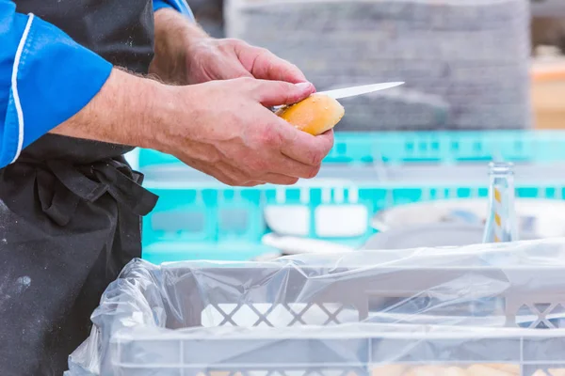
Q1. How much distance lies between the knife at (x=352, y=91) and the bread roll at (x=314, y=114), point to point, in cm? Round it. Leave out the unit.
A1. 4

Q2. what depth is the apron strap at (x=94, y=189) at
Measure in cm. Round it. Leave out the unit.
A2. 90

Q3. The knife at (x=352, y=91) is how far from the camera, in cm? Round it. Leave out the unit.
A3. 88

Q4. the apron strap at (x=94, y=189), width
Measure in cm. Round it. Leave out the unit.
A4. 3

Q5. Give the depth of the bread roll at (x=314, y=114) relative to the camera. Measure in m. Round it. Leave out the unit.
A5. 0.87

